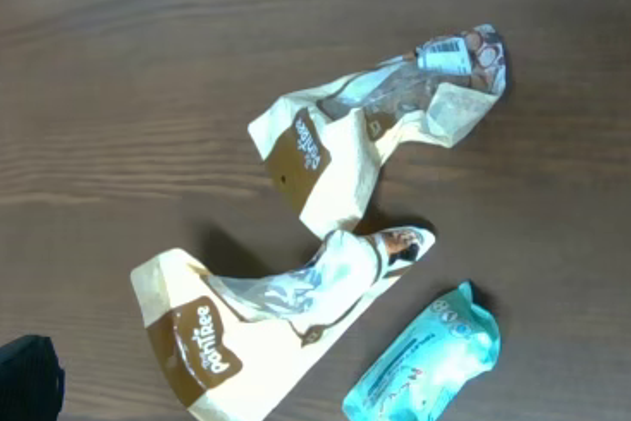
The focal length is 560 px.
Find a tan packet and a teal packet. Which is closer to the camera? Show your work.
Tan packet: pixel (329, 131), depth ≈ 42.0 cm
Teal packet: pixel (444, 351), depth ≈ 35.3 cm
Comparison: 35.3 < 42.0
Closer to the camera: teal packet
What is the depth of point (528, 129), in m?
0.43
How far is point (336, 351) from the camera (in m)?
0.42
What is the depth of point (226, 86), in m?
0.54
